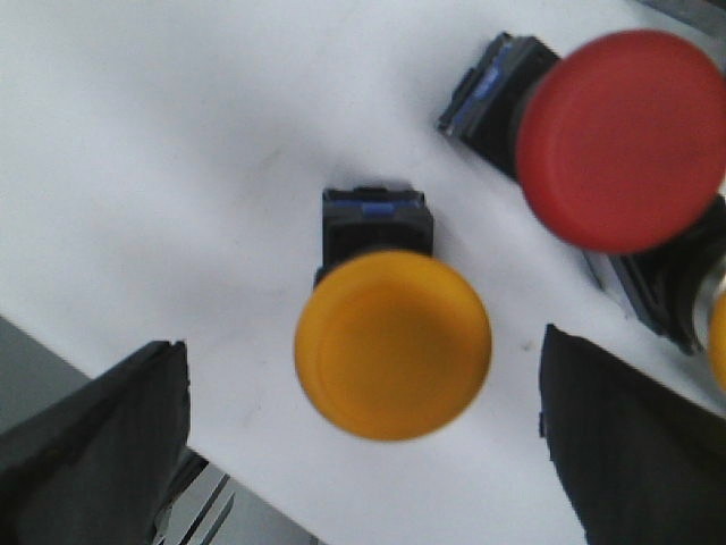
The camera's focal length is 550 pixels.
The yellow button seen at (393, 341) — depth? about 10.4cm
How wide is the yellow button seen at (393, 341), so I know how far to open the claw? about 3.8cm
